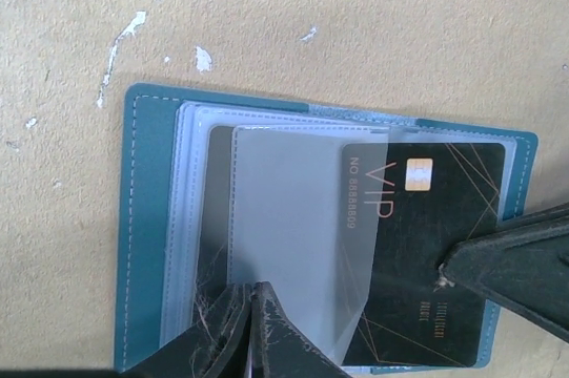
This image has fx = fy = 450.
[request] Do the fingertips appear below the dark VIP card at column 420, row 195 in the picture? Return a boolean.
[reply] True
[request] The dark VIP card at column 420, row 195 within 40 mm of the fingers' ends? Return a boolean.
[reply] False
